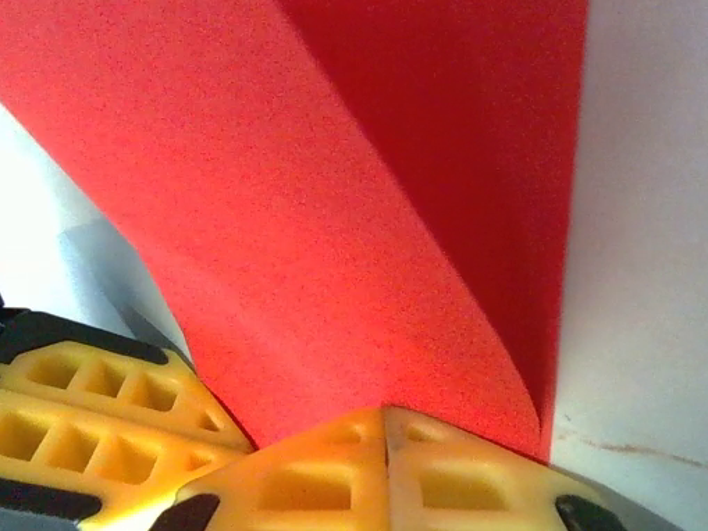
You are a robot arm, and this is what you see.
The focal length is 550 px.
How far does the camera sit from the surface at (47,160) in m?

0.183

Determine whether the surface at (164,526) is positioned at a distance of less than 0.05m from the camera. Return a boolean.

False

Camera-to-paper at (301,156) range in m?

0.072

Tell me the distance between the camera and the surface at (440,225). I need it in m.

0.065

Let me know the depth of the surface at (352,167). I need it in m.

0.068

